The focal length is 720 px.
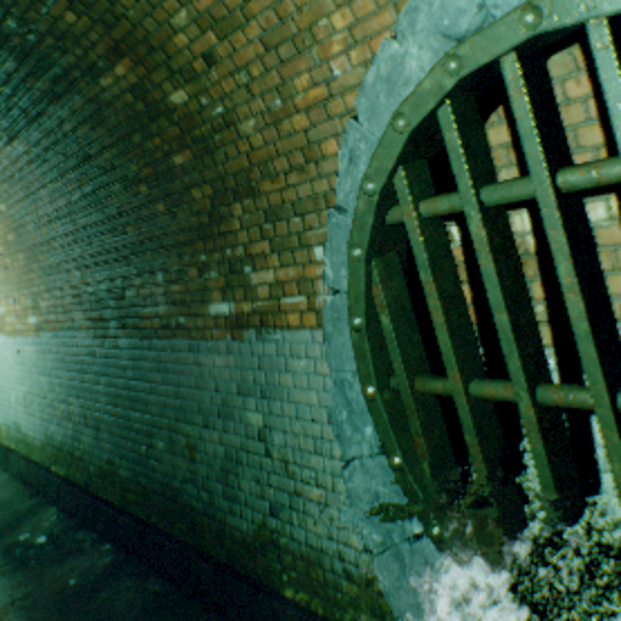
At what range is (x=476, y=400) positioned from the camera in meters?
2.87

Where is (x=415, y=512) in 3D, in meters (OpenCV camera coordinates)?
(0.44, 0.84, 3.22)

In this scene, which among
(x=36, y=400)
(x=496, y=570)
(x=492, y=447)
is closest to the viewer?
(x=492, y=447)

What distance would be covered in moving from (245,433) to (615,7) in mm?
3755

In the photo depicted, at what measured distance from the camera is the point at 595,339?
2313mm

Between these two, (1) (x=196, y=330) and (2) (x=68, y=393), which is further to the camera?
(2) (x=68, y=393)

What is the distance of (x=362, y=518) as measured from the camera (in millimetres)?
3565

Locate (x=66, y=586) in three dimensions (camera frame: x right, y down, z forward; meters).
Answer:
(-2.09, 2.30, 6.35)

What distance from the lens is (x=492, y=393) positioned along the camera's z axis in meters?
2.76

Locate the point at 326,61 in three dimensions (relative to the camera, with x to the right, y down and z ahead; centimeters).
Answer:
(8, -127, 349)

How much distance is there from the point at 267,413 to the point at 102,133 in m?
2.67

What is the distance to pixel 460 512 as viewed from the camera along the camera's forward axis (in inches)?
127

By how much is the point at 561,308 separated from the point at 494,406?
47 cm

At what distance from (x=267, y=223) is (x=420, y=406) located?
1.80 m

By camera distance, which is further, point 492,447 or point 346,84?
point 346,84

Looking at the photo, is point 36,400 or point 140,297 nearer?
point 140,297

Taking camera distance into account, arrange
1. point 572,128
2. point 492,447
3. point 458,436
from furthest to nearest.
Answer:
point 458,436 → point 492,447 → point 572,128

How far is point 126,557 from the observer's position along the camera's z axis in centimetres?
632

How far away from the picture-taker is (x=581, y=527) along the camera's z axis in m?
2.72

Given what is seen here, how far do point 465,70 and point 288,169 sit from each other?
1986mm

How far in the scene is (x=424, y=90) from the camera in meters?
2.40

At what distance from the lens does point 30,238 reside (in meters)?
8.49

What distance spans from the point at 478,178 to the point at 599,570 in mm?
1478
